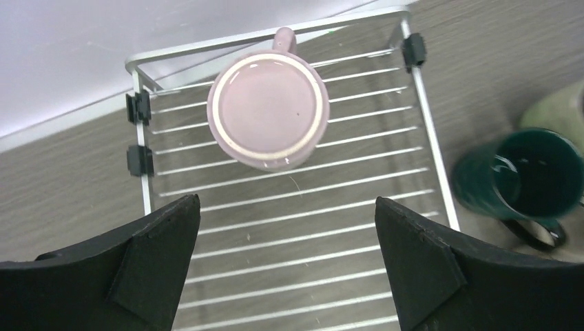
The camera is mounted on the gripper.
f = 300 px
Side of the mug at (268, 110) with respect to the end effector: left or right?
Left.
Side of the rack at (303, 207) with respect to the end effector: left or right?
Right.
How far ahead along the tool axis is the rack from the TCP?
Around 112 mm.
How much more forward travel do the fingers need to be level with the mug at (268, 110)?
Around 111 mm.
